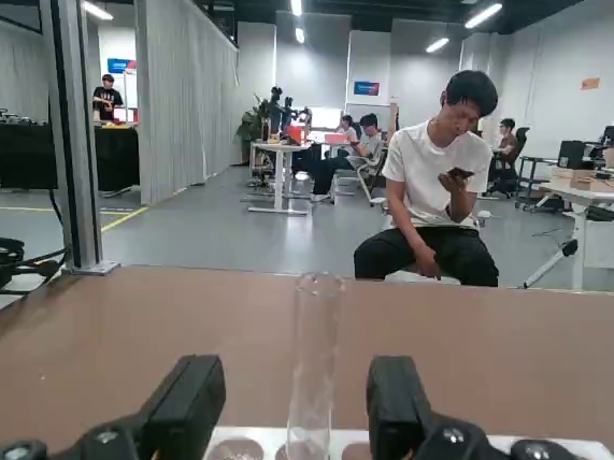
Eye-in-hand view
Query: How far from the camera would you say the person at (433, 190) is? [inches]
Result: Its depth is about 64.3 in.
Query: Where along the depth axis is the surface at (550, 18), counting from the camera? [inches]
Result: Depth: 224.4 in.
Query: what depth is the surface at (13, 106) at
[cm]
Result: Close to 586.8 cm.
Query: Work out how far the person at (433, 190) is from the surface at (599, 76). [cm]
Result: Close to 491.4 cm.
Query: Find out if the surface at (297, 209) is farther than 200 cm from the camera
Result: yes
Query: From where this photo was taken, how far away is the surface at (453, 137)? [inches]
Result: Roughly 60.2 in from the viewpoint.
